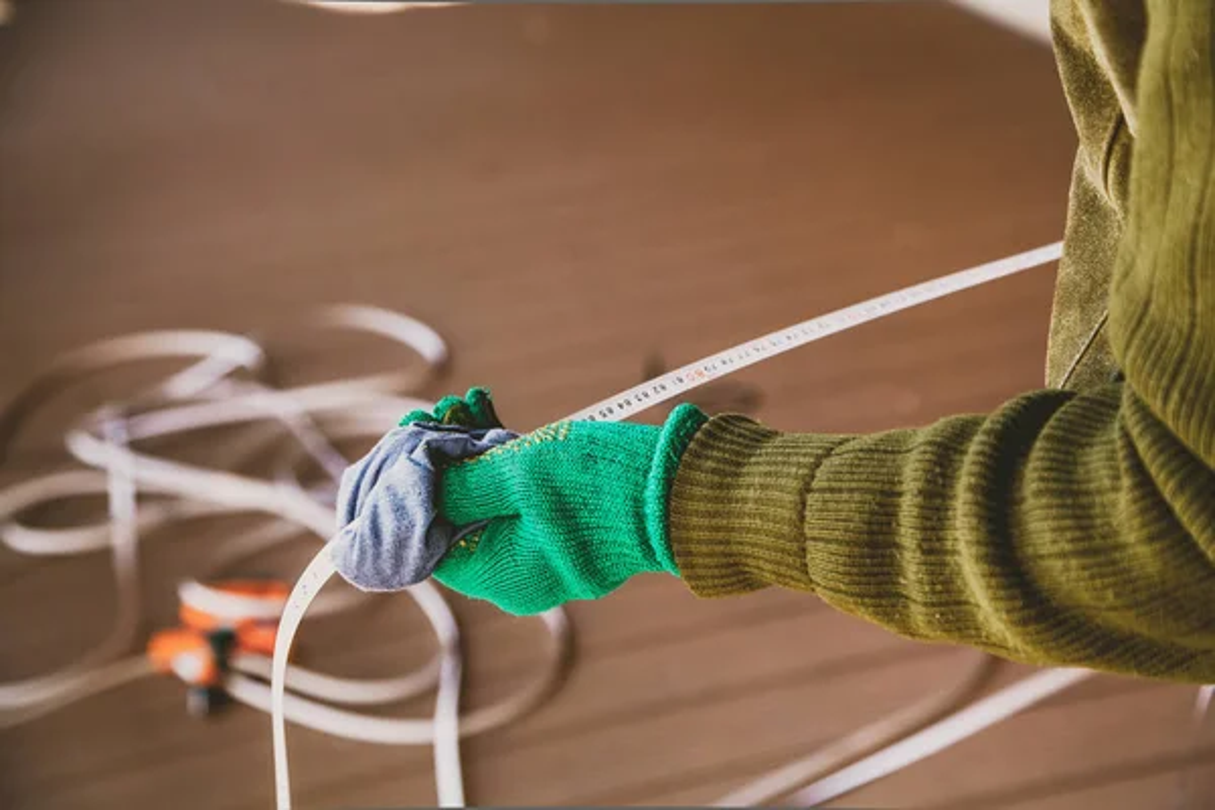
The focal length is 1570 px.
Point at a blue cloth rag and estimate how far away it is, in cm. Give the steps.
Pixel: (401, 505)
Edges: (353, 584), (452, 426)
Size in the image = sqrt((452 - 353)^2 + (584 - 426)^2) = 186 px
Physical size: about 9.8 cm
Depth = focal length * physical size / size in the image = 1570 * 9.8 / 186 = 82.7 cm
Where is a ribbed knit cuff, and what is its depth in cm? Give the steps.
Pixel: (744, 507)
Edges: (717, 594), (766, 428)
Size in the image = sqrt((766 - 717)^2 + (594 - 428)^2) = 173 px
Physical size: about 8.3 cm
Depth = focal length * physical size / size in the image = 1570 * 8.3 / 173 = 75.3 cm
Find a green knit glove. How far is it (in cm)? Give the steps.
Pixel: (563, 511)
Edges: (436, 572), (705, 420)
Size in the image = sqrt((705 - 436)^2 + (572 - 420)^2) = 309 px
Physical size: about 16.0 cm
Depth = focal length * physical size / size in the image = 1570 * 16.0 / 309 = 81.3 cm
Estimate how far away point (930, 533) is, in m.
0.684
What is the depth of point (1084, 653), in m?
0.677
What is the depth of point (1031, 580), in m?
0.665
